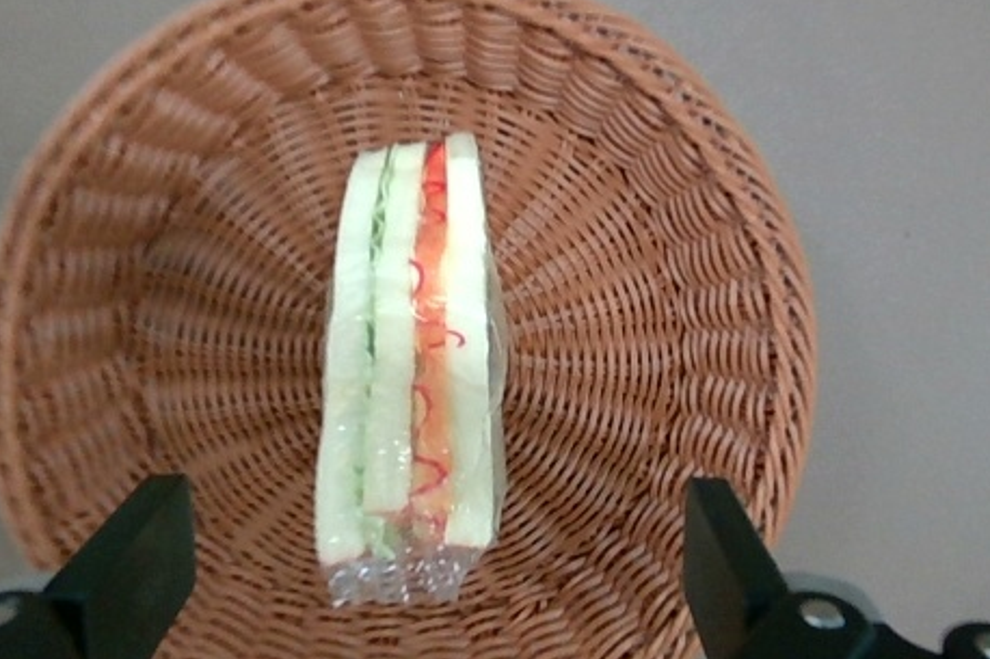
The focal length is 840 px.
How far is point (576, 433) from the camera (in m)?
0.334
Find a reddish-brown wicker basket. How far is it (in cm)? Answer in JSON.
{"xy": [137, 320], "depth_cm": 32.7}
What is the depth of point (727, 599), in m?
0.118
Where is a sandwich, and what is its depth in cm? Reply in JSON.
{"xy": [409, 361], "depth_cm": 24.3}
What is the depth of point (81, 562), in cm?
11.7
